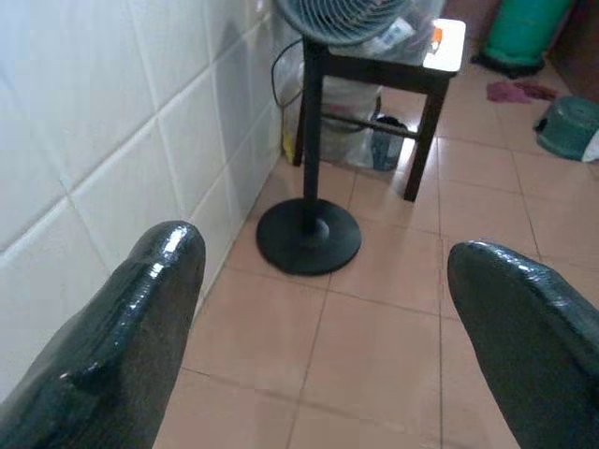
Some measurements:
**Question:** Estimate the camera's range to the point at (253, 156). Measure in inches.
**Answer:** 38.2

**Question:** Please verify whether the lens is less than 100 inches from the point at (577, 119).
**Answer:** Yes

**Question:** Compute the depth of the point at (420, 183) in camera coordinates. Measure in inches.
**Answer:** 46.4

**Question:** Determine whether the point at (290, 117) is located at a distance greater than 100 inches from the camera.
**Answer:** No

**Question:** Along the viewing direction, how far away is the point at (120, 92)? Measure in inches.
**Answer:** 18.1

